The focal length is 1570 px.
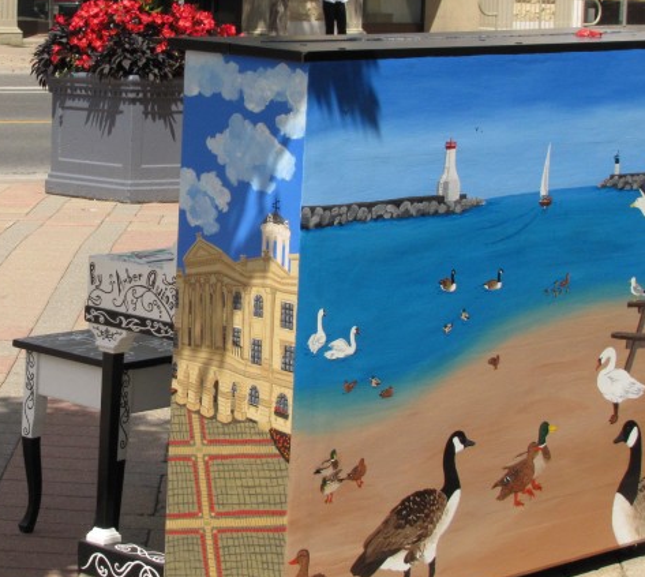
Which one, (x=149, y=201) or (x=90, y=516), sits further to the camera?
(x=149, y=201)

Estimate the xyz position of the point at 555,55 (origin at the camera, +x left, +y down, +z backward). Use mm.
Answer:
(-737, -737, -4977)

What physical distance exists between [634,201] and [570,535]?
1.16m

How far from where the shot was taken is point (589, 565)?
18.5ft

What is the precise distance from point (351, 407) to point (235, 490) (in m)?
0.43

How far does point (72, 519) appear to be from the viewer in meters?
5.85

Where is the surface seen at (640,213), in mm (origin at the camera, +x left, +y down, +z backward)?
(-1084, -256, -5387)

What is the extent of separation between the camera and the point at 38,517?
5.85 metres

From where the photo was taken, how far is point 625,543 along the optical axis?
557cm

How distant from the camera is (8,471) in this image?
250 inches

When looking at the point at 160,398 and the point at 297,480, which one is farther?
the point at 160,398

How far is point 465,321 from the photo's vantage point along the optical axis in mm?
4877

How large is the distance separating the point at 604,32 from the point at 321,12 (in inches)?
964

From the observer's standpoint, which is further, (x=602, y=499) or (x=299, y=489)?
(x=602, y=499)

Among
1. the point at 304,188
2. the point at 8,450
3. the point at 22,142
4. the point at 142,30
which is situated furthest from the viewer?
the point at 22,142

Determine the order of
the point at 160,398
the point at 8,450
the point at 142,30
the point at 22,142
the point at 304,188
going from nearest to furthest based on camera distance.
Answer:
the point at 304,188
the point at 160,398
the point at 8,450
the point at 142,30
the point at 22,142

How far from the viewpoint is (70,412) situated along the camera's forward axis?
7.14 meters

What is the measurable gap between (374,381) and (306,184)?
668mm

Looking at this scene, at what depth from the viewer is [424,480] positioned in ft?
15.9

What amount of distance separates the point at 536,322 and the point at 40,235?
640 cm

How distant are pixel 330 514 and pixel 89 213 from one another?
7671 mm

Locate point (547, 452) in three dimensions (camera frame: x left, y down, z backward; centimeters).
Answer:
(-74, 54, -521)

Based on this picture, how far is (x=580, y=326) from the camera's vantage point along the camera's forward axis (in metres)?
5.24
